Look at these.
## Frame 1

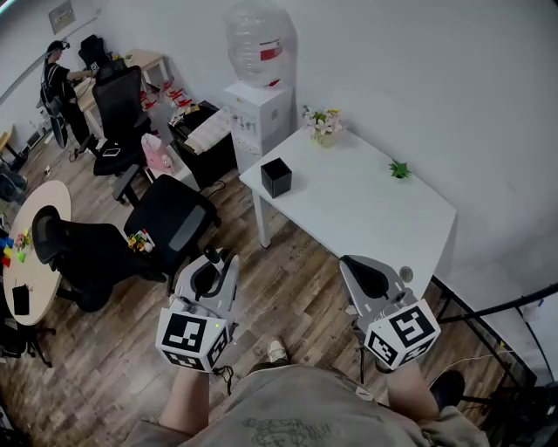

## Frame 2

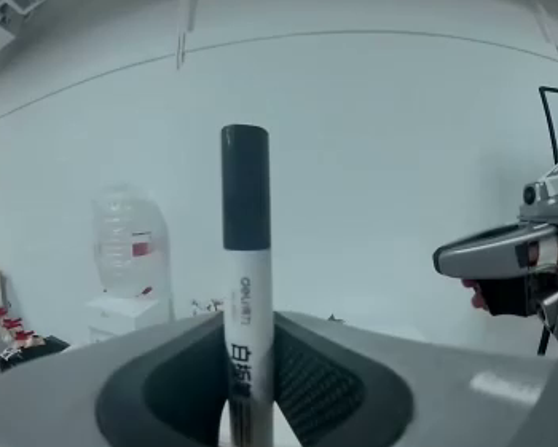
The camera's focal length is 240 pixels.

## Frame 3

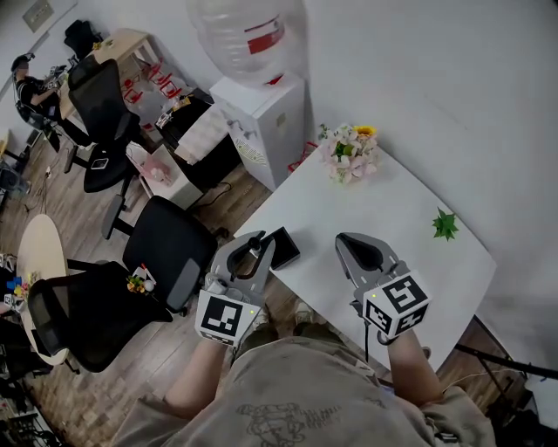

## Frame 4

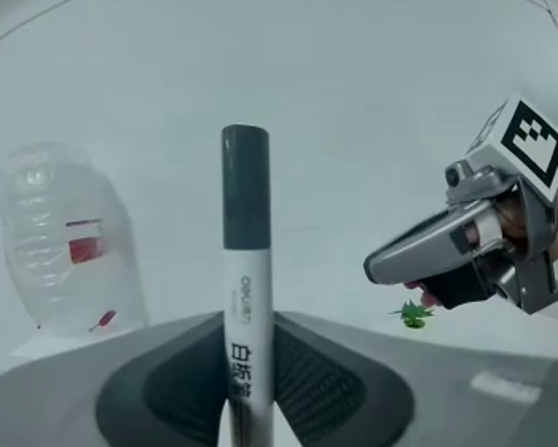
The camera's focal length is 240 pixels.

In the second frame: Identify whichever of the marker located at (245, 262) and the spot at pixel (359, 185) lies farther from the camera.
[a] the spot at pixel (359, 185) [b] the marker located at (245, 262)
[a]
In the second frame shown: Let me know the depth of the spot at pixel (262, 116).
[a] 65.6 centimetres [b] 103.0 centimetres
[b]
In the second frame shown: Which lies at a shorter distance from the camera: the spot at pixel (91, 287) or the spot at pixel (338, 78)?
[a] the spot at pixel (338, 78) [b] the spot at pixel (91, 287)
[a]
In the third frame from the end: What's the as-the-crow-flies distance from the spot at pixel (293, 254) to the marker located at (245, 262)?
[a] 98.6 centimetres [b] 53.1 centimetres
[a]
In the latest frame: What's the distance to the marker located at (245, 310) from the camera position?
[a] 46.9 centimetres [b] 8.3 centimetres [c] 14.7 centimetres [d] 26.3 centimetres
[b]
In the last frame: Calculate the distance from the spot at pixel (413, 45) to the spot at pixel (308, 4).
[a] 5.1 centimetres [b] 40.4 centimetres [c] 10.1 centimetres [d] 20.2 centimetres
[b]
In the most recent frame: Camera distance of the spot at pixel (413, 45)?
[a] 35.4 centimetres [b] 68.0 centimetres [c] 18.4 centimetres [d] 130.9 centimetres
[b]
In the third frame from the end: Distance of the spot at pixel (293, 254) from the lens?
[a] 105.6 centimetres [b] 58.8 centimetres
[a]
